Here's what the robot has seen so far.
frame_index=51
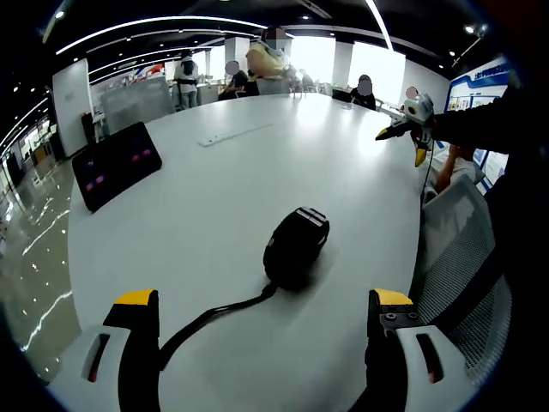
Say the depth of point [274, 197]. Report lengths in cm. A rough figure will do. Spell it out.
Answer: thirty-five centimetres
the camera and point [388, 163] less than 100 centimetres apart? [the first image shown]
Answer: yes
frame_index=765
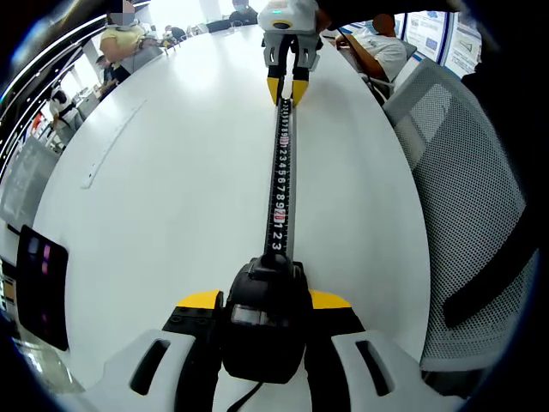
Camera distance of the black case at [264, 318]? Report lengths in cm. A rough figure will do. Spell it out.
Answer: eight centimetres
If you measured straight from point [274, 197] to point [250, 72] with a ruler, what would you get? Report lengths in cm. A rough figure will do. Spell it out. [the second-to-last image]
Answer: one hundred fifty-nine centimetres
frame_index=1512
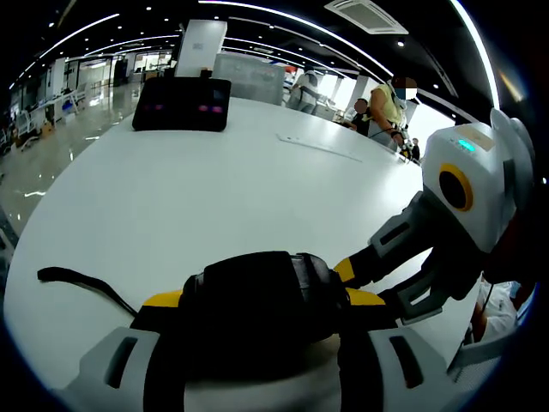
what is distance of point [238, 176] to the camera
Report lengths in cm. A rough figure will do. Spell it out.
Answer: twenty-seven centimetres
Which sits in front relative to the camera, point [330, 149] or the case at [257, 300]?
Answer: the case at [257, 300]
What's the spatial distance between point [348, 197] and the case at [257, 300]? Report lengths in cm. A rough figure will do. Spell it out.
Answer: thirty-one centimetres
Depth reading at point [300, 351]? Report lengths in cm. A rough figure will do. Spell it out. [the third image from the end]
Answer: sixteen centimetres
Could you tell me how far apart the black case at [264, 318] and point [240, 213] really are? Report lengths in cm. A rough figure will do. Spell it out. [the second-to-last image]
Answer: thirteen centimetres
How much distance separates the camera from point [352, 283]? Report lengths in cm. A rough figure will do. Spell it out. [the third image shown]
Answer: twelve centimetres
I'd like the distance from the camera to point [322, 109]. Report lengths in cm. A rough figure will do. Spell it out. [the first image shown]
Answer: one hundred six centimetres
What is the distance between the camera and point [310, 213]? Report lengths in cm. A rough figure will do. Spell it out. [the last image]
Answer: twenty-six centimetres
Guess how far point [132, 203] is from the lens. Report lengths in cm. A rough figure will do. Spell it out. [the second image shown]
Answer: twenty-one centimetres
